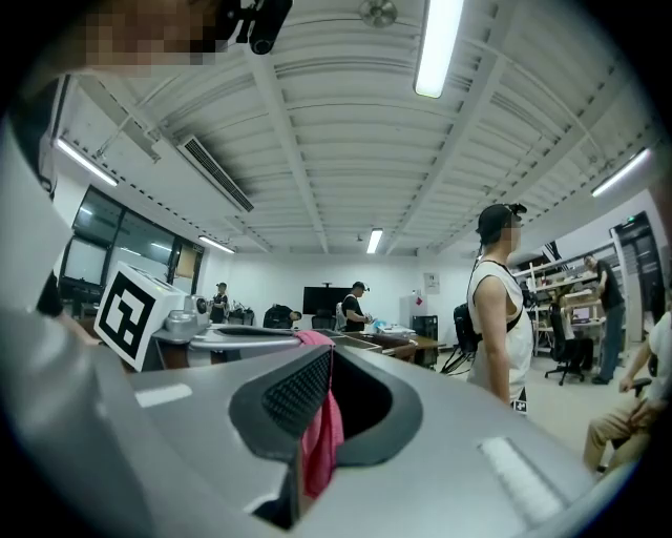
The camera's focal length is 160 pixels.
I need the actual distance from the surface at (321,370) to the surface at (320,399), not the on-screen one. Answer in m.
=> About 0.02 metres.
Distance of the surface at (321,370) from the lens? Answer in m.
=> It's about 0.09 metres away.
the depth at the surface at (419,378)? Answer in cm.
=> Around 6 centimetres.
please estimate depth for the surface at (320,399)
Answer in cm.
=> 9 centimetres, roughly.
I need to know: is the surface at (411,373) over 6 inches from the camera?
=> No
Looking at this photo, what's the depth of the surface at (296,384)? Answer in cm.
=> Depth: 7 centimetres.
